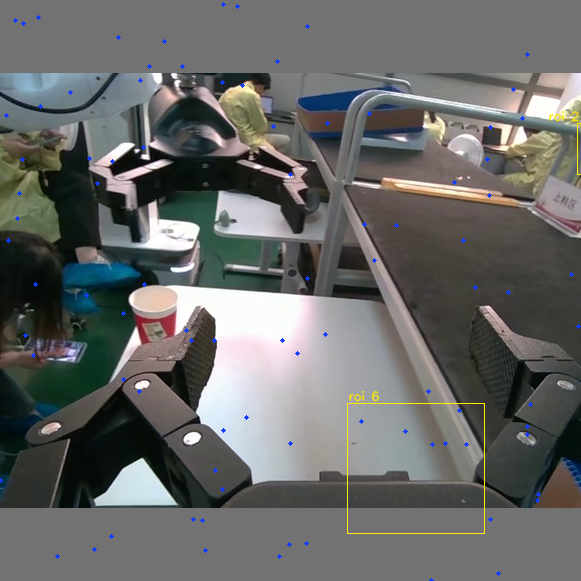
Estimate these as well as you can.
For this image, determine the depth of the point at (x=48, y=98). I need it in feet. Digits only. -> 1.7
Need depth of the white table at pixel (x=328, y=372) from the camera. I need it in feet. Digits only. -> 2.7
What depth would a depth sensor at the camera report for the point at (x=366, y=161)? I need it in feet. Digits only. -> 5.2
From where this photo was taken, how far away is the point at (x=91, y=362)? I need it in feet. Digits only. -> 7.3
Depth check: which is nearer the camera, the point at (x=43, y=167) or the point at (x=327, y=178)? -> point at (x=327, y=178)
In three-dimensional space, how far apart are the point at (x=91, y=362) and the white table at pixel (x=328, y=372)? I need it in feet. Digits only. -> 6.0
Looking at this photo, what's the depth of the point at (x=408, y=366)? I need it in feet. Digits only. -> 2.8
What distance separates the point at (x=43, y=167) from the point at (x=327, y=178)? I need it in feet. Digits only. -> 5.0
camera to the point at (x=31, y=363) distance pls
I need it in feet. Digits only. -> 4.6
